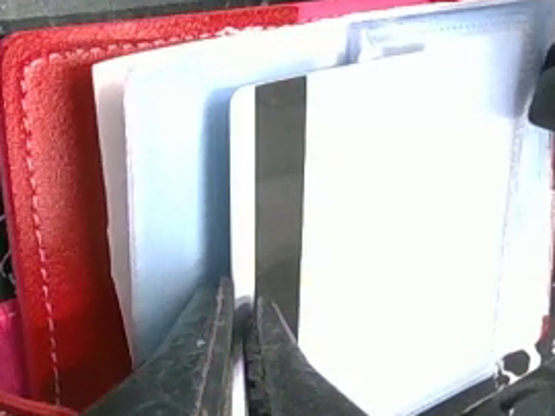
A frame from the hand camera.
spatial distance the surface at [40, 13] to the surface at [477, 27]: 102mm
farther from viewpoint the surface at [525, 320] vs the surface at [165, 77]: the surface at [525, 320]
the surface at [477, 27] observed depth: 181mm
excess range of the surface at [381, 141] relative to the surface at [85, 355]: 30mm
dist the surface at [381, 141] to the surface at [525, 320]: 93mm
